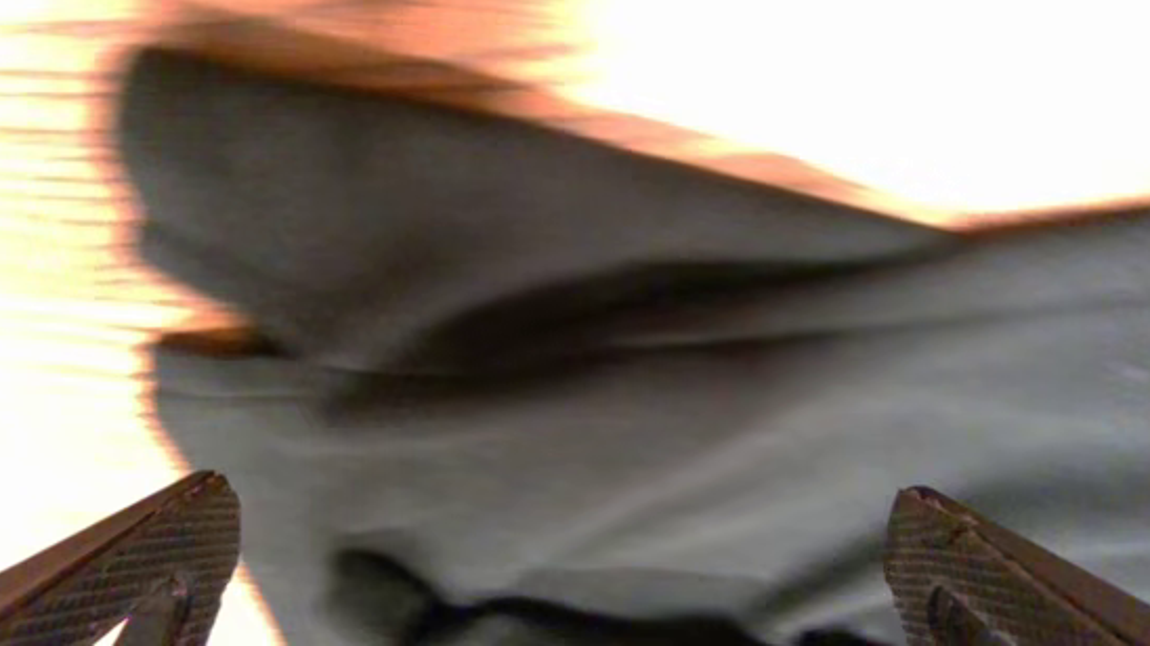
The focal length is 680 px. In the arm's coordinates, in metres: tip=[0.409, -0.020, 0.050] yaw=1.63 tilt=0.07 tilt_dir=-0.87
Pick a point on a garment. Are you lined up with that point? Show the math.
Garment: at (613, 374)
Going straight down, the gripper lands at: (577, 302)
Offset right in the picture ≈ 0.008 m
Offset up in the picture ≈ -0.019 m
Picture right, in the arm's axes = (cos(yaw), sin(yaw)) = (cos(1.63), sin(1.63)) = (-0.059, 0.998)
Picture up, in the arm's axes = (-sin(yaw), cos(yaw)) = (-0.998, -0.059)
Move = offset right × picture right + offset up × picture up = 0.008 × (-0.059, 0.998) + (-0.019) × (-0.998, -0.059) = (0.018, 0.009) m
New position = tip + move = (0.409, -0.020) + (0.018, 0.009) = (0.427, -0.011) m
Distance to move = √(0.018² + 0.009²) = 0.02012 m
Lined up (within 0.02 m)? 0.02012 ≥ 0.02, so no
